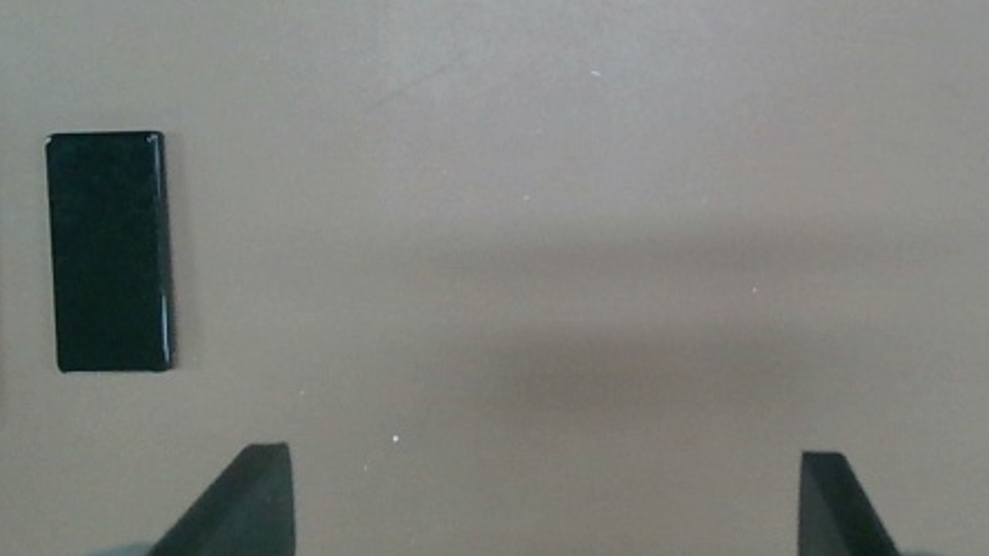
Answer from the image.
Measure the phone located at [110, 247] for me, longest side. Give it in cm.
15.5 cm
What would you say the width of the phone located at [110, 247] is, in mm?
77 mm
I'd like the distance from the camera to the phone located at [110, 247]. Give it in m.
0.554 m
